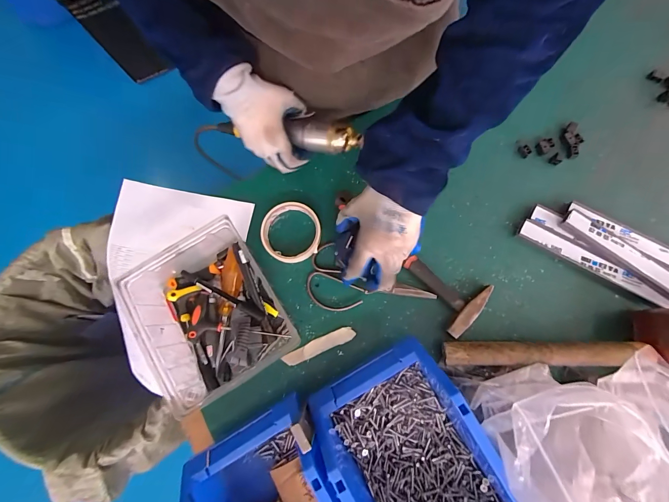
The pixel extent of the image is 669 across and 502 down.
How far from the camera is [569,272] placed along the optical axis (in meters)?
0.456

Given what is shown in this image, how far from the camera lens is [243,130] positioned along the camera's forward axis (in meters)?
0.436

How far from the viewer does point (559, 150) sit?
0.483 metres

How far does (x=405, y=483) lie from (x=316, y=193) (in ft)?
1.323

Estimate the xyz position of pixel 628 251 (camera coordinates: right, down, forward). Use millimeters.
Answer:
(398, 0, 430)

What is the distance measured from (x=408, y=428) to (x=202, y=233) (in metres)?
0.359

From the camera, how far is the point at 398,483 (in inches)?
15.18

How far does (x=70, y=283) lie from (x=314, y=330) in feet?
2.551

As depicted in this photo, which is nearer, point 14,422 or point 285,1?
point 285,1

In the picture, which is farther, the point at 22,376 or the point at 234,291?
the point at 22,376

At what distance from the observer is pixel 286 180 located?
49.9 centimetres

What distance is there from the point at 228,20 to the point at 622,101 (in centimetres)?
61.4

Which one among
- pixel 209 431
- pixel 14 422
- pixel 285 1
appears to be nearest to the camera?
pixel 285 1

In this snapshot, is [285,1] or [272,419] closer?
[285,1]

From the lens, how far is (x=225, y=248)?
476 mm

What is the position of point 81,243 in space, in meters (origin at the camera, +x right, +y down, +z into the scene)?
(-0.595, -0.018, 0.747)

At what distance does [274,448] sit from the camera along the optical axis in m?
0.418

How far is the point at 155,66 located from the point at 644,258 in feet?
6.150

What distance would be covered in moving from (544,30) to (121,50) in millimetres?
1634

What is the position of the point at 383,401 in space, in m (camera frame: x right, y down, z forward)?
(0.063, 0.191, 0.405)

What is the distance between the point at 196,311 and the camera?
0.425 meters

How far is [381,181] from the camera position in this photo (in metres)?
0.354

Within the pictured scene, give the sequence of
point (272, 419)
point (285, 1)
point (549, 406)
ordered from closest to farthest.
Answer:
point (285, 1) < point (549, 406) < point (272, 419)
